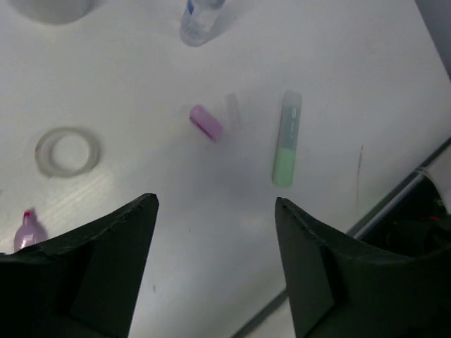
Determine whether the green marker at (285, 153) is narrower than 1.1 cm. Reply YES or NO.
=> NO
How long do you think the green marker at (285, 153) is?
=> about 12.1 cm
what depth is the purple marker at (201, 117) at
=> about 30.2 cm
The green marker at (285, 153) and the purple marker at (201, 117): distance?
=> about 11.2 cm
